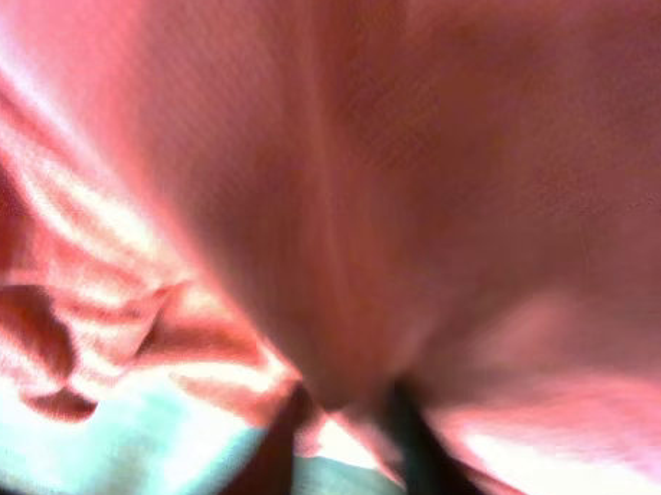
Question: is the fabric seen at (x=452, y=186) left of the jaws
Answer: no

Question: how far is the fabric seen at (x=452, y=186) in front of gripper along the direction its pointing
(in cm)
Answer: 3 centimetres

